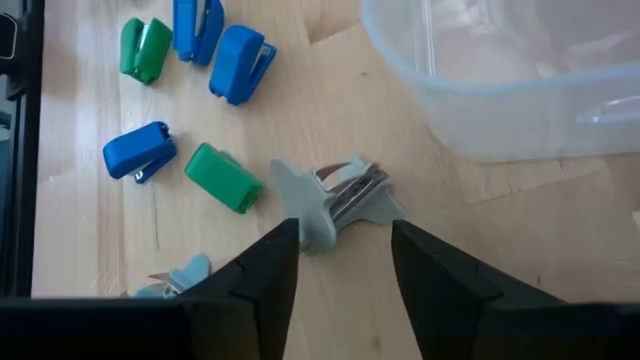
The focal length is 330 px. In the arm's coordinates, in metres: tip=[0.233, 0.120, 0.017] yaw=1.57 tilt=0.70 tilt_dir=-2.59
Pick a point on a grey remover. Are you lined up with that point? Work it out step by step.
Grey remover: pixel (333, 203)
Where the gripper would land if lowered vertically: (375, 239)
Error right in the picture ≈ -0.014 m
Error up in the picture ≈ 0.015 m
Picture right, in the arm's axes = (cos(yaw), sin(yaw)) = (cos(1.57), sin(1.57)) = (0.001, 1.000)
Picture up, in the arm's axes = (-sin(yaw), cos(yaw)) = (-1.000, 0.001)
Move = error right × picture right + error up × picture up = -0.014 × (0.001, 1.000) + 0.015 × (-1.000, 0.001) = (-0.015, -0.014) m
Target = tip + move = (0.233, 0.120) + (-0.015, -0.014) = (0.218, 0.106) m
Distance to move = √((-0.015)² + (-0.014)²) = 0.021 m
Lined up (within 0.02 m)? 0.021 ≥ 0.02, so no
